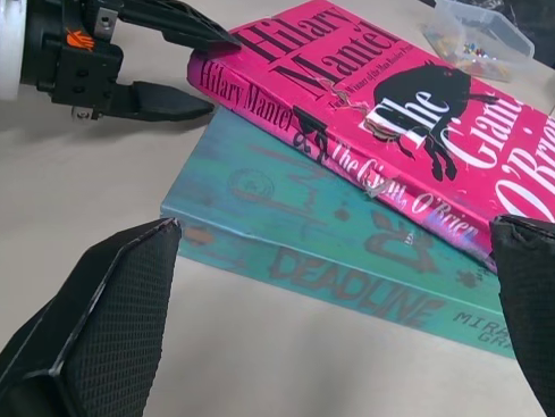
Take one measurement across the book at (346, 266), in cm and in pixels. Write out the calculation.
Actual size: about 18.8 cm
Edges: (181, 169), (488, 351)
Size in pixels = sqrt((488 - 181)^2 + (351 - 169)^2) = 357 px
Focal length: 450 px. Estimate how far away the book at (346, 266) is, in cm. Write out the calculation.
Distance from the camera = focal length * actual size / size in pixels = 450 * 18.8 / 357 = 23.7 cm
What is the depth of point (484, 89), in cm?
34.0
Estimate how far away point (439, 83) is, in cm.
31.8
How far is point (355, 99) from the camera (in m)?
0.28
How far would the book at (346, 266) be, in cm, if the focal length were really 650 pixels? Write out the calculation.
Distance from the camera = focal length * actual size / size in pixels = 650 * 18.8 / 357 = 34.2 cm
